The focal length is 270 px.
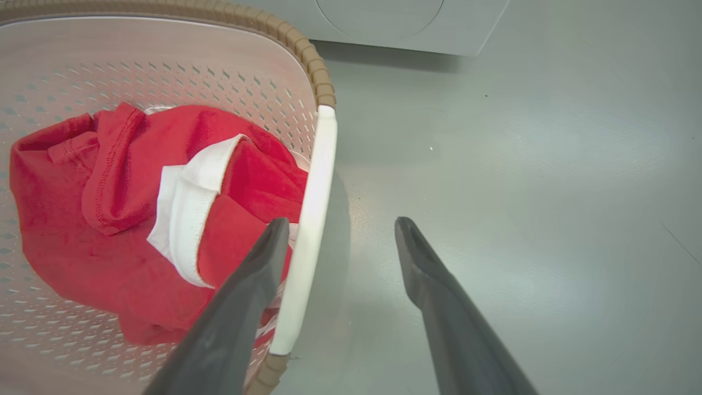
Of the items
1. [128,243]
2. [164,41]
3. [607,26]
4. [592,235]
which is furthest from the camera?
[607,26]

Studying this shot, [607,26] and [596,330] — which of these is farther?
[607,26]

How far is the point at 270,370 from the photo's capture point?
4.21 inches

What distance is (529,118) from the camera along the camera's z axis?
269 millimetres

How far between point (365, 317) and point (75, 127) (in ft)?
0.990

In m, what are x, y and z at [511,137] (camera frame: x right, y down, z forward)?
(0.159, -0.080, 0.267)

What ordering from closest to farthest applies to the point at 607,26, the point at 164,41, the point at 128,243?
the point at 164,41 → the point at 128,243 → the point at 607,26

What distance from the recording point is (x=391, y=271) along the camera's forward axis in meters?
0.251

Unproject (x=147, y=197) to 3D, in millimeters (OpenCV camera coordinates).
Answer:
(-156, -15, 202)

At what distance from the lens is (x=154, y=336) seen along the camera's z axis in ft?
0.598

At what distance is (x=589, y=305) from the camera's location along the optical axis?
233 mm

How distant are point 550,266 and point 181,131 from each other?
34.1 centimetres

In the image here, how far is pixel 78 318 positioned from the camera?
0.199 m

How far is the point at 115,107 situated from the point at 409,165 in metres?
0.280

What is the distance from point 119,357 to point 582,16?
21.10 inches

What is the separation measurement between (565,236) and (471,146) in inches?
4.75

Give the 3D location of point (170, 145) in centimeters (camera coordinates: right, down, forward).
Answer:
(-14.5, -5.7, 21.3)

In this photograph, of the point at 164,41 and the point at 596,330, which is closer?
the point at 164,41

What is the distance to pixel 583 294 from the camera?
23.5 cm

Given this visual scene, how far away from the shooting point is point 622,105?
26.5 cm

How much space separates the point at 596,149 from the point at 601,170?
0.073 ft

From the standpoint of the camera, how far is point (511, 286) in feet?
0.794
